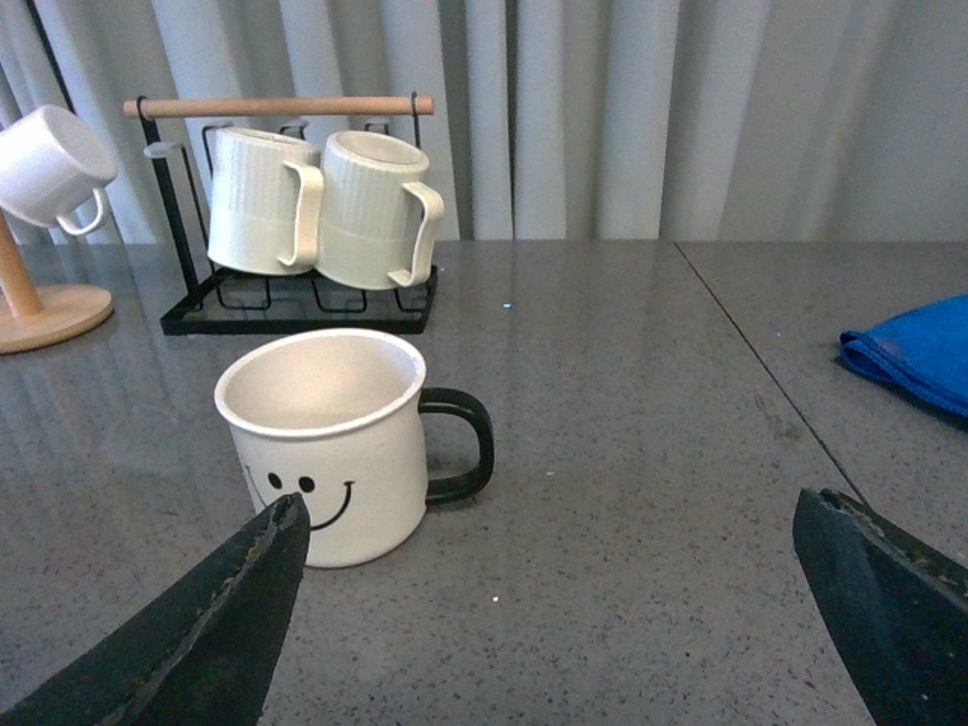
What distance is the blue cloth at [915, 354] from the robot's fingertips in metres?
approx 0.415 m
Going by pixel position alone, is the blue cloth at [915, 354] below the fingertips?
no
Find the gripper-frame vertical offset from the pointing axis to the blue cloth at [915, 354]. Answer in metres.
down by 0.123 m
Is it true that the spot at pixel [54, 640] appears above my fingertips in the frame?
no
